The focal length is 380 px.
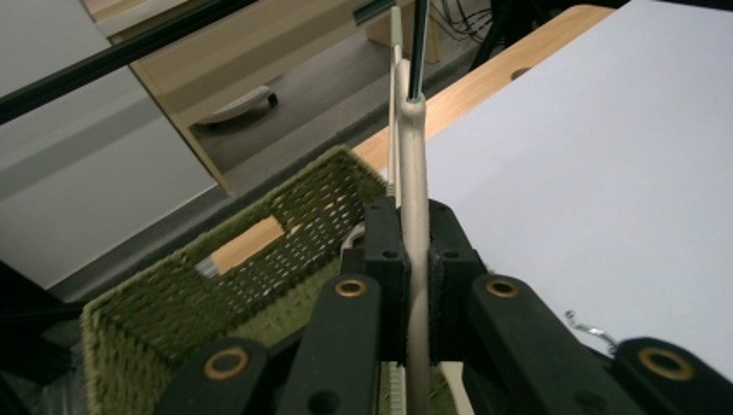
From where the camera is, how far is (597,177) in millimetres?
409

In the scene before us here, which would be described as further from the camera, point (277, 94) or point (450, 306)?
point (277, 94)

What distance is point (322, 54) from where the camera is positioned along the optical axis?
2135 mm

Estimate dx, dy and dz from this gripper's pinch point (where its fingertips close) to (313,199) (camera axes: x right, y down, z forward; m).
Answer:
(-0.061, -0.015, 0.252)

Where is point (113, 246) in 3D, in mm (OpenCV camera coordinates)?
(-915, 139, 1344)

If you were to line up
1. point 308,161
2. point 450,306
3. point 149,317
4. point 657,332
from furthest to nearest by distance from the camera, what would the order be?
point 308,161, point 149,317, point 657,332, point 450,306

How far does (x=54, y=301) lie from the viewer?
3.469 feet

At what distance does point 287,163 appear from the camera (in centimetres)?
154.3

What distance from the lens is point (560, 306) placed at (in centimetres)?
32.7

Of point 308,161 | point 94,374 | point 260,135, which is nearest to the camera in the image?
point 94,374

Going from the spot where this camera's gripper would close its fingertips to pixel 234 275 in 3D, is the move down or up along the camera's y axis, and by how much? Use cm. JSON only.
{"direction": "down", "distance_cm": 5.7}

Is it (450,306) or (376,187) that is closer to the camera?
(450,306)

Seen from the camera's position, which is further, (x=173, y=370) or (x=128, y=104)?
(x=128, y=104)

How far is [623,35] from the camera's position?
0.57 meters

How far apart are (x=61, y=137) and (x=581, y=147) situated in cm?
132.9

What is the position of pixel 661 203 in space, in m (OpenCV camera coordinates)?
(0.292, -0.005, 0.370)

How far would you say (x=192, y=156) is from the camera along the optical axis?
1350mm

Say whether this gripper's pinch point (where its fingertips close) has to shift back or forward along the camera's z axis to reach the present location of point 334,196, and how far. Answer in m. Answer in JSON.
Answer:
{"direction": "forward", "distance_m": 0.266}

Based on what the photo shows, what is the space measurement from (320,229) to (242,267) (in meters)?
0.09

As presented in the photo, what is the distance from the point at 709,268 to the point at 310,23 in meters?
1.39

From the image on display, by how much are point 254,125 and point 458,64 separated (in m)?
1.00

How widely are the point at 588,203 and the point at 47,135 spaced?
135.3 centimetres

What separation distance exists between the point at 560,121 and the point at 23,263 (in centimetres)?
156.1

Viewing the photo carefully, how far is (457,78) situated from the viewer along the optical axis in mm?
1659

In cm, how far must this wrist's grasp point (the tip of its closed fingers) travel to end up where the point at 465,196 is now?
33.9

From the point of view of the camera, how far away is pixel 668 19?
571 mm

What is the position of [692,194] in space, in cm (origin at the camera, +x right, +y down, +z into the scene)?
(32.2, -1.3, 36.8)
